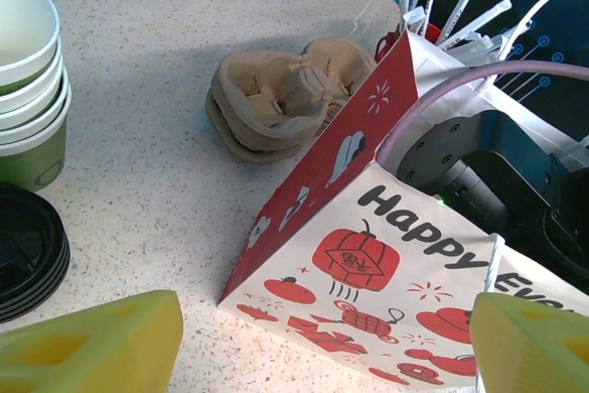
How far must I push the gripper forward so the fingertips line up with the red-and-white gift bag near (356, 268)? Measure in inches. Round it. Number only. 4
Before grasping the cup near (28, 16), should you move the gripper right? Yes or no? no
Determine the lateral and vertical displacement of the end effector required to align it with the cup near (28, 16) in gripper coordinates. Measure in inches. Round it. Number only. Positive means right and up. [-7, 2]
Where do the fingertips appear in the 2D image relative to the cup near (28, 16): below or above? below
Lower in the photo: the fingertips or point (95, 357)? point (95, 357)
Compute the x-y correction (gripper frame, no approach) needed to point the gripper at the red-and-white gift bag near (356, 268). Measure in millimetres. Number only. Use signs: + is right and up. [18, -80]
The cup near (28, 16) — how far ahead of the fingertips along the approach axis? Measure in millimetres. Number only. 176
